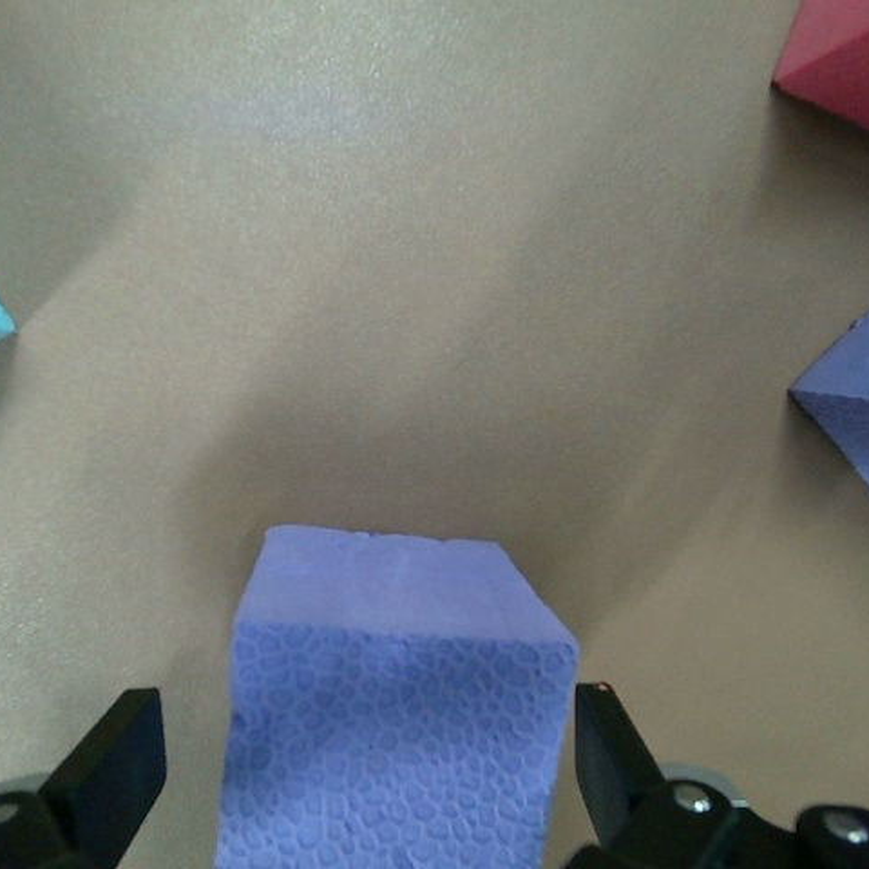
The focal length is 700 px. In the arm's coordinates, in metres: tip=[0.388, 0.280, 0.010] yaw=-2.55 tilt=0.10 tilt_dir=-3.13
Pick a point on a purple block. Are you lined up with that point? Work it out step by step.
Purple block: pixel (399, 725)
Spot straight below the gripper: (371, 692)
Offset right in the image ≈ 0.003 m
Offset up in the image ≈ 0.021 m (measured in the arm's xy plane; from this camera angle, the point appears below the landing spot)
Image right, in the arm's axes = (cos(yaw), sin(yaw)) = (cos(-2.55), sin(-2.55)) = (-0.830, -0.558)
Image up, in the arm's axes = (-sin(yaw), cos(yaw)) = (0.558, -0.830)
Move = offset right × image right + offset up × image up = 0.003 × (-0.830, -0.558) + 0.021 × (0.558, -0.830) = (0.009, -0.019) m
New position = tip + move = (0.388, 0.280) + (0.009, -0.019) = (0.397, 0.261) m
Distance to move = √(0.009² + (-0.019)²) = 0.021 m
Lined up (within 0.02 m)? 0.021 ≥ 0.02, so no
